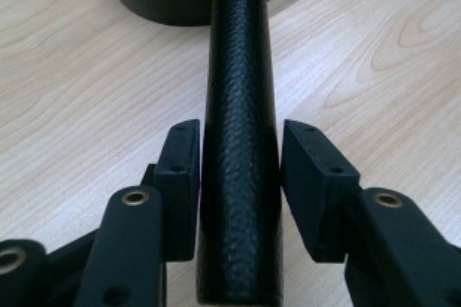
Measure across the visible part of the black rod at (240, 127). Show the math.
Actual size: about 2.4 cm
Edge pixels: (205, 127), (275, 127)
Size in the image = 275 - 205 = 70 px
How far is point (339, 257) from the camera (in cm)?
7.9
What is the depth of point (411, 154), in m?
0.183
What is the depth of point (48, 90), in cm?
22.1
